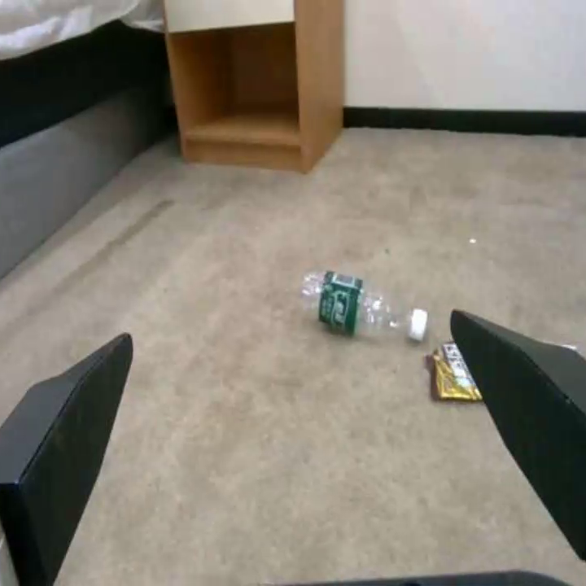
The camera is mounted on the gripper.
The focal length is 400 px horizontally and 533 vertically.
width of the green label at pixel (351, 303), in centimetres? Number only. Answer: 5.5
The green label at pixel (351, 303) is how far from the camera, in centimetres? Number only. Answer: 56.1
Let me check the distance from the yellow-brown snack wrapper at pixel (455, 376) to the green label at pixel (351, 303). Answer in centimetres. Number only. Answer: 14.9
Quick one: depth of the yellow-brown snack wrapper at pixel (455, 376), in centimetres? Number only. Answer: 50.3
